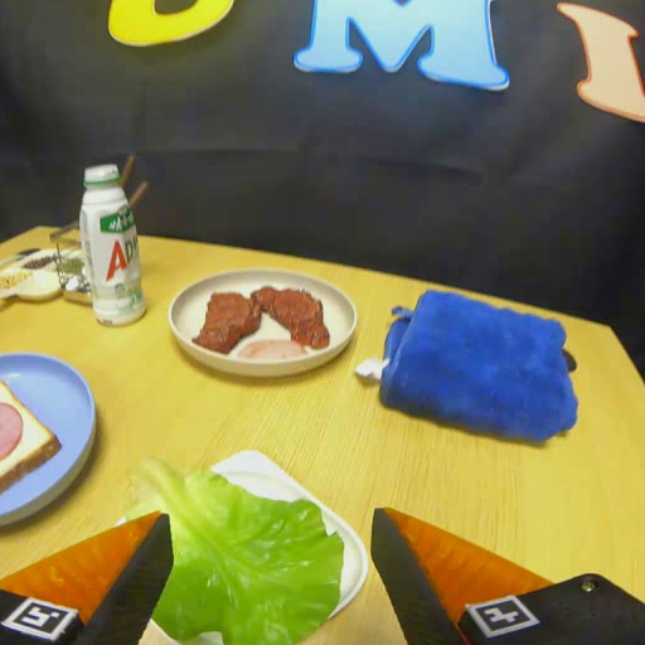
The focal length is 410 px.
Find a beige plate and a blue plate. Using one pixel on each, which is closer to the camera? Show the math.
Beige plate: at (185, 316), depth: about 44.5 cm
Blue plate: at (45, 383), depth: about 32.4 cm
Compare the depths: 32.4 < 44.5
Closer to the camera: blue plate
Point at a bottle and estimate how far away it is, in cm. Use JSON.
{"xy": [107, 228], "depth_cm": 38.1}
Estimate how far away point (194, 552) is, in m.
0.194
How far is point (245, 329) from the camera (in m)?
0.423
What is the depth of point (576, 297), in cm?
58.7
